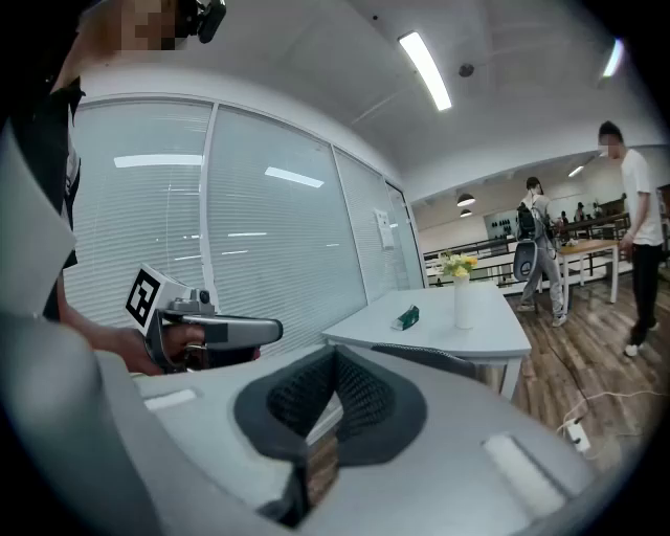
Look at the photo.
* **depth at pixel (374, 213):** 183 centimetres
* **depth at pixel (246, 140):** 82 centimetres
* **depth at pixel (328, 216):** 125 centimetres
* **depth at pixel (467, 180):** 219 centimetres
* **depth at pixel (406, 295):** 135 centimetres
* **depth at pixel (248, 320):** 14 centimetres
